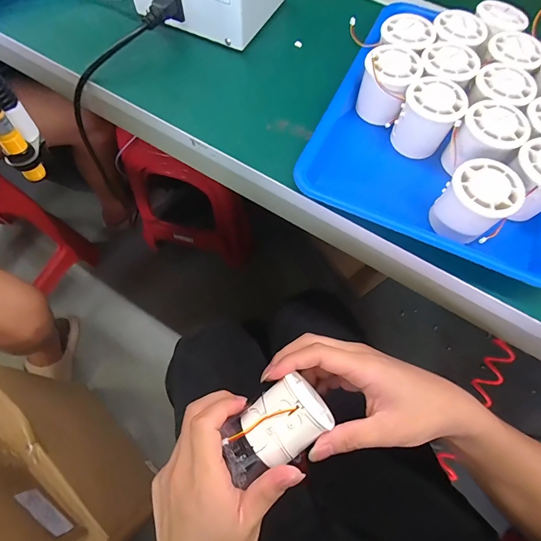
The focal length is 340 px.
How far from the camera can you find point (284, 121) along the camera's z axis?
15.08 inches

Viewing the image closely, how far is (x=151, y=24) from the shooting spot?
1.264 ft

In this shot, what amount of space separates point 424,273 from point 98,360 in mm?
934

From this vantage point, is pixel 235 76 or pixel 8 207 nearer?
pixel 235 76

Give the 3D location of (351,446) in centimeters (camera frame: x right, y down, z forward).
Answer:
(6.2, 13.3, 25.5)

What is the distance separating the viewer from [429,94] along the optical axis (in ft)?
1.041

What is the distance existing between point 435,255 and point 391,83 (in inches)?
6.83

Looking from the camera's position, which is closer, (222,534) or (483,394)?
(222,534)

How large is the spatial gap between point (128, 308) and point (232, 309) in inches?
12.64

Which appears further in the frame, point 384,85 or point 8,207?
point 8,207

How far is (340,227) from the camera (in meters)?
0.343

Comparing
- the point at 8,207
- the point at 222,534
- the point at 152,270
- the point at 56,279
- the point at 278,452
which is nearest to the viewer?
the point at 222,534

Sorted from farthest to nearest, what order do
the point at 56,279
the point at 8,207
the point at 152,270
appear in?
the point at 152,270 > the point at 56,279 > the point at 8,207

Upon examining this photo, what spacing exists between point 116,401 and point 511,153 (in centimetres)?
101.4

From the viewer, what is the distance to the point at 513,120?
306mm

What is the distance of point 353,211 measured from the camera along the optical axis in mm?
306

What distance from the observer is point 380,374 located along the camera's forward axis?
0.262 meters

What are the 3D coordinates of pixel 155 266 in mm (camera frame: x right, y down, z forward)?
(-382, -14, 1121)

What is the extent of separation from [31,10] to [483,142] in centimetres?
58.1

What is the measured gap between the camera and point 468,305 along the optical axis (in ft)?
1.072

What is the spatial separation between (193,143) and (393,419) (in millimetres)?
329

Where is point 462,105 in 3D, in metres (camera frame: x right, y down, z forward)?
(0.179, -0.154, 0.315)

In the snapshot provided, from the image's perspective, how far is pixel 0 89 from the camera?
0.269m
